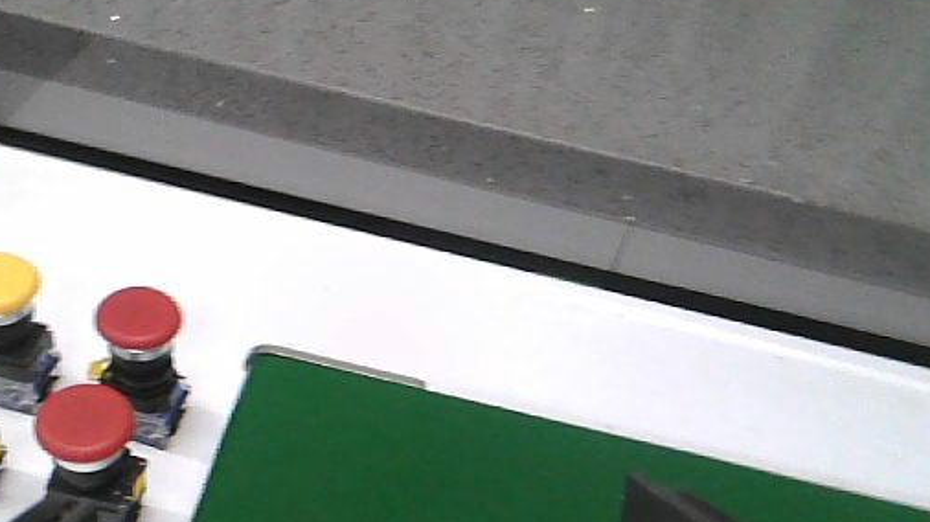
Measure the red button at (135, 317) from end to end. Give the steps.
Actual size ≈ 3.6 cm
Edges: (96, 317), (181, 317)
Size in pixels = 181 − 96 = 85 px
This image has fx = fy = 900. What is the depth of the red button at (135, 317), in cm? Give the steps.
Depth = focal length × actual size ÷ size in pixels = 900 × 3.6 ÷ 85 = 38.1 cm
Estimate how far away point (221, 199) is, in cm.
58.4
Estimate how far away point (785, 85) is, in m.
0.587
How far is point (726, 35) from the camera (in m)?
0.632
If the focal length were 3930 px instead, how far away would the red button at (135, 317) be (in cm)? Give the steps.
Depth = focal length × actual size ÷ size in pixels = 3930 × 3.6 ÷ 85 = 166.4 cm
